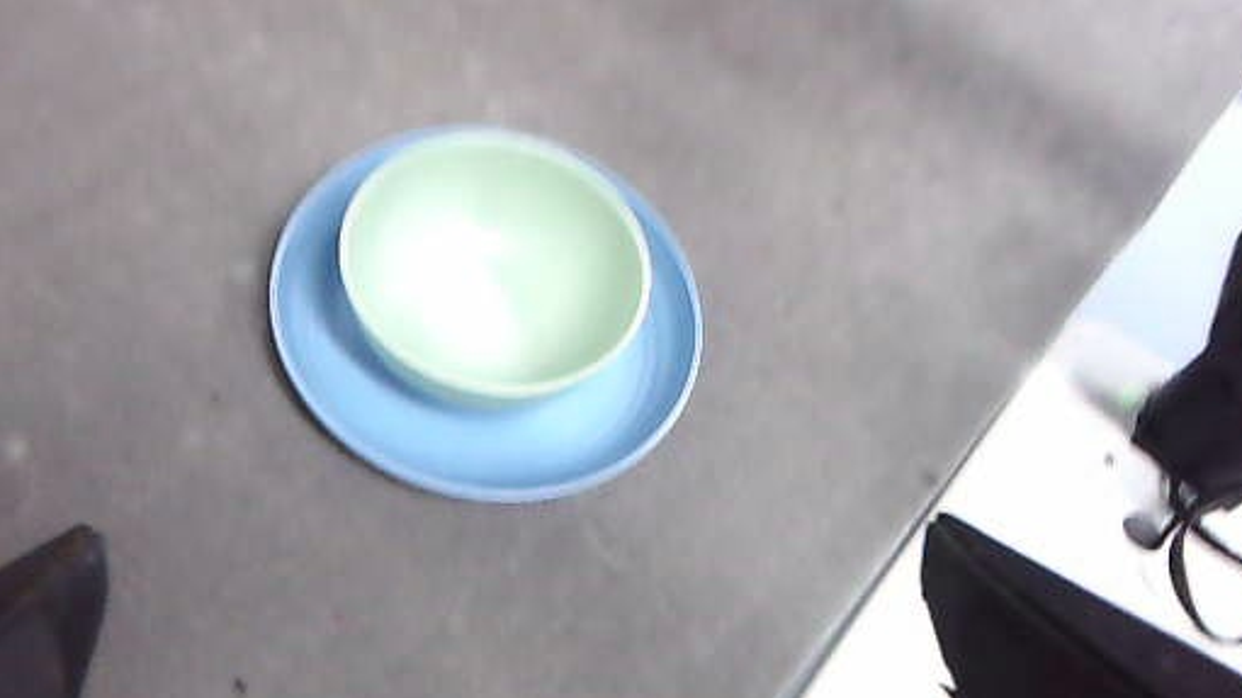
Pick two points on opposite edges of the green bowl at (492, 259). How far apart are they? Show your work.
True size ≈ 13.2 cm
Edges: (413, 143), (572, 382)
Size in the image = √((572 - 413)² + (382 - 143)²) = 287 px
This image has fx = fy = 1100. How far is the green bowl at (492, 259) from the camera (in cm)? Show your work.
Depth = focal length × true size / size in the image = 1100 × 13.2 / 287 = 50.6 cm
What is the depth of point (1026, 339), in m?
0.579
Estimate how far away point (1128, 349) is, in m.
0.587
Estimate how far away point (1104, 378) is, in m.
0.572
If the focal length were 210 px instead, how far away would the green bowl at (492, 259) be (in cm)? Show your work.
Depth = focal length × true size / size in the image = 210 × 13.2 / 287 = 9.7 cm
